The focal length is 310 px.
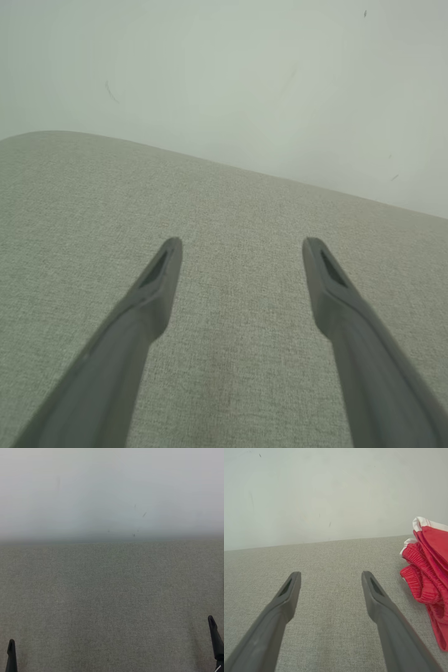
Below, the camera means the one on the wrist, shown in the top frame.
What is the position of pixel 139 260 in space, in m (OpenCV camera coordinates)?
(-0.064, 0.027, 0.233)

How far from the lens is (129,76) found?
52.5cm

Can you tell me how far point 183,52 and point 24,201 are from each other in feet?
1.197

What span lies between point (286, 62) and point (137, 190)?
35.2 cm

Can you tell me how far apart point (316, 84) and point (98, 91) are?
387 millimetres

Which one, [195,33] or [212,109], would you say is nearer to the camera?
[195,33]

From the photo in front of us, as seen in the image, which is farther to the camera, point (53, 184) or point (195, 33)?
point (195, 33)

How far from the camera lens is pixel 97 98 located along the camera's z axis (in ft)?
1.807

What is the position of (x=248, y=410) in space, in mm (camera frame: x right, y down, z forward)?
(13, 101, 165)

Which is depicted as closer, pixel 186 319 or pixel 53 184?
pixel 186 319

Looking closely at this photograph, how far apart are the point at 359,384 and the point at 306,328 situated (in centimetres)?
15.6

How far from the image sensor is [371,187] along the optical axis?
0.598m

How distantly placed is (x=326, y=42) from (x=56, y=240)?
483mm

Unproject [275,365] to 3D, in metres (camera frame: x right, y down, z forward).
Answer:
(0.031, 0.086, 0.185)

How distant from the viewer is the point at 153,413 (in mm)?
158

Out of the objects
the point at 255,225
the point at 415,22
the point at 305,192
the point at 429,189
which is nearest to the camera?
the point at 255,225

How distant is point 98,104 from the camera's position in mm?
557

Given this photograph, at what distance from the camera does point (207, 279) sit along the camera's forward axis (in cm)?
22.8

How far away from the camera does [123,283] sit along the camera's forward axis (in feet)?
0.700

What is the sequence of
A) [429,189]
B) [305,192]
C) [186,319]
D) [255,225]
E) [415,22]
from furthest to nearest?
[429,189] → [415,22] → [305,192] → [255,225] → [186,319]

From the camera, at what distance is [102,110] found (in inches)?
22.14

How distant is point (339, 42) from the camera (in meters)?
0.466

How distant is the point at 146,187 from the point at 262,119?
30.9cm
